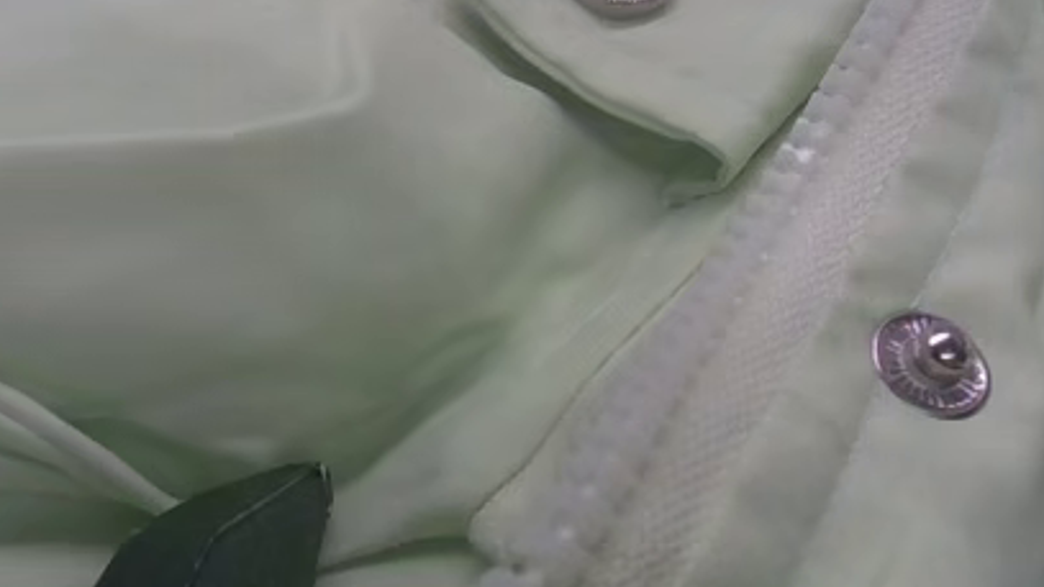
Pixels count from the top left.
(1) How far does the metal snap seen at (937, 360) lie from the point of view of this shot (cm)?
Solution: ~8.1 centimetres
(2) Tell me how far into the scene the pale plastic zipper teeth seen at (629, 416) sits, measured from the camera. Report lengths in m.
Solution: ~0.077 metres
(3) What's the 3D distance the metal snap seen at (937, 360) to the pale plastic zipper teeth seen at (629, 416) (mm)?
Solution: ~26 millimetres
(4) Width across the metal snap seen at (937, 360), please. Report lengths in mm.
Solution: ~11 millimetres
